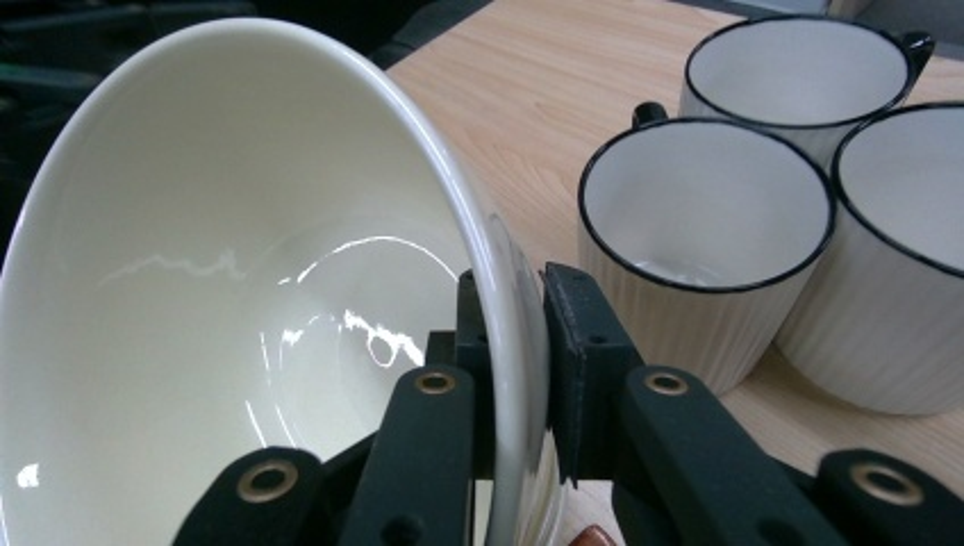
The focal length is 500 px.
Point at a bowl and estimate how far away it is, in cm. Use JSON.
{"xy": [164, 285], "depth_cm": 14.6}
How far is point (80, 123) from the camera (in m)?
0.114
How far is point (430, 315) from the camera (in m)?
0.140
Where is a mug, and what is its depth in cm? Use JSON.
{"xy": [708, 205], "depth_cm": 21.7}
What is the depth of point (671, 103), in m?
0.359
